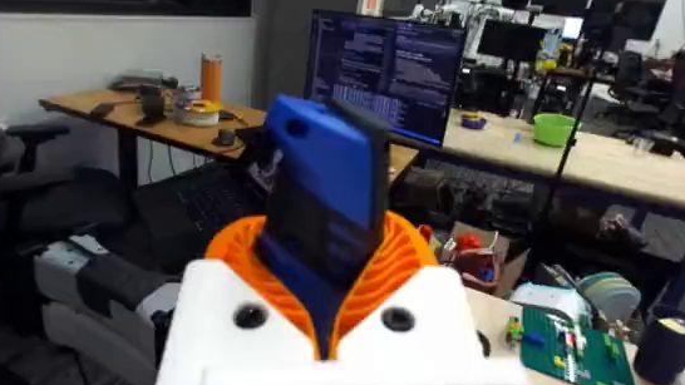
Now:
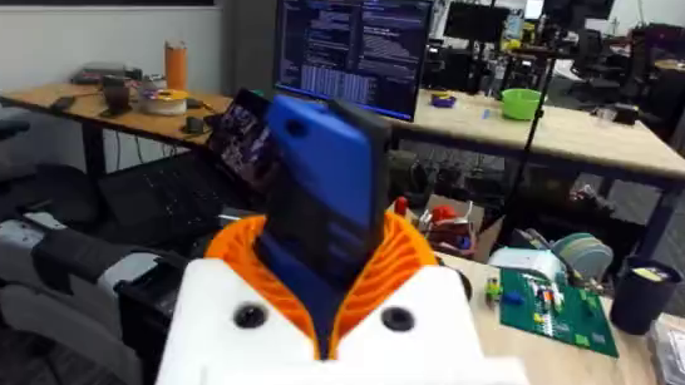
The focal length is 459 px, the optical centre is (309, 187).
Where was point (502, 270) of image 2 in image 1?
[524, 308]
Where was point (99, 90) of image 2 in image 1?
[137, 99]
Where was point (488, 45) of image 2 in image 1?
[523, 64]
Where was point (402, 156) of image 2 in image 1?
[428, 174]
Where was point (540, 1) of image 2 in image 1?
[579, 21]
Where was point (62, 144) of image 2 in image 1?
[97, 149]
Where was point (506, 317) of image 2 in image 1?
[526, 359]
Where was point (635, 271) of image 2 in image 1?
[661, 321]
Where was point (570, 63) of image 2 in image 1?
[607, 86]
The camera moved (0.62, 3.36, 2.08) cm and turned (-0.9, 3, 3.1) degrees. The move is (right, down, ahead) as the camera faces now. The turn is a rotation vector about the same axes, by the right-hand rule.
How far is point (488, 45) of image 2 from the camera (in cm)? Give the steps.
In image 1: (523, 64)
Lens distortion: small
Without the rotation = (523, 64) rotated by (0.9, -3, -3.1) degrees = (488, 48)
Parallax in y = 48 - 45 = 3 px, too small to triangulate
Estimated depth ≈ 494.0 cm
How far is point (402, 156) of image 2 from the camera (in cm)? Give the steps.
In image 1: (428, 174)
Lens distortion: small
Without the rotation = (428, 174) rotated by (0.9, -3, -3.1) degrees = (402, 161)
Parallax in y = 161 - 156 = 5 px, too small to triangulate
Estimated depth ≈ 283.9 cm
